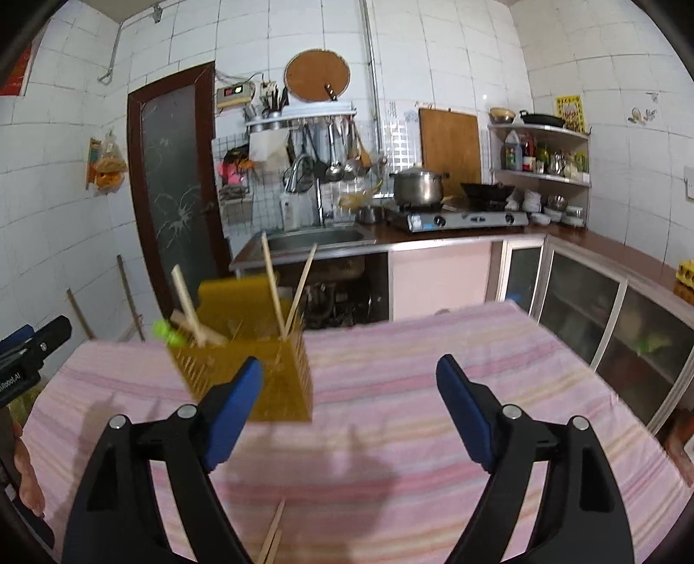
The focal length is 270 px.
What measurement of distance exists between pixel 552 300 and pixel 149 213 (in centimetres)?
246.3

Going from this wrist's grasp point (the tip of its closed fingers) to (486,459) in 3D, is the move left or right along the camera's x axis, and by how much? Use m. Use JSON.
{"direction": "right", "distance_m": 0.040}

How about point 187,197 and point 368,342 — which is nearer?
point 368,342

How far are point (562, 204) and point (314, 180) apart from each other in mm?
1638

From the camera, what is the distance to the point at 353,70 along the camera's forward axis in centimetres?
118.5

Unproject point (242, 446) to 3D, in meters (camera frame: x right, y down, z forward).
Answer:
(-0.127, 0.194, 0.261)

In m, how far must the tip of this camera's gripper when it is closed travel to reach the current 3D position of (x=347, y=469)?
0.187

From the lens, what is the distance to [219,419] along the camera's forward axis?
7.2 centimetres

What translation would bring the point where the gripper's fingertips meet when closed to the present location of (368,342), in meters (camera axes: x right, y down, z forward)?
(0.033, 0.057, 0.302)

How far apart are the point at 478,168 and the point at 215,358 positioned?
71.29 inches

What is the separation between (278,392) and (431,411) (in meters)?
0.186

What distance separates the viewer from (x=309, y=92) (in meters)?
1.199

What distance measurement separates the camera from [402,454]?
24.3 cm

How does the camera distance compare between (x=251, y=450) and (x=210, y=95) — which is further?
(x=210, y=95)

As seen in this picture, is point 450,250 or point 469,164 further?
point 469,164

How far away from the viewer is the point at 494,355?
36.4 cm

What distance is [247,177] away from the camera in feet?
4.408

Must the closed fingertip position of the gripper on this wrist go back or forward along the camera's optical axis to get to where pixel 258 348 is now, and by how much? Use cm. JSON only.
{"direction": "forward", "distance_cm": 12.2}

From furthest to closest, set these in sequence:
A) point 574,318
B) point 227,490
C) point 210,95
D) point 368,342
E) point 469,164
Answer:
point 469,164 → point 210,95 → point 574,318 → point 368,342 → point 227,490

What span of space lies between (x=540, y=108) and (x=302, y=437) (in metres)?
2.421

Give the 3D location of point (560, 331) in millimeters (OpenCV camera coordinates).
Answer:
(1185, 257, 1130)

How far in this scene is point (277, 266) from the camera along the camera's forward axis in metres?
1.066

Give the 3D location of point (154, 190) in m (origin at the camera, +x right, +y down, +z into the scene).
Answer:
(-1.207, -0.592, 1.270)

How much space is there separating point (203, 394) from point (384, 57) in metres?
1.799

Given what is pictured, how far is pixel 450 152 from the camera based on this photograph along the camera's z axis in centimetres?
143.8

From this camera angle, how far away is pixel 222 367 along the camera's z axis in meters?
0.259

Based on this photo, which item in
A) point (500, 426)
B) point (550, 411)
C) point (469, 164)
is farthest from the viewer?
point (469, 164)
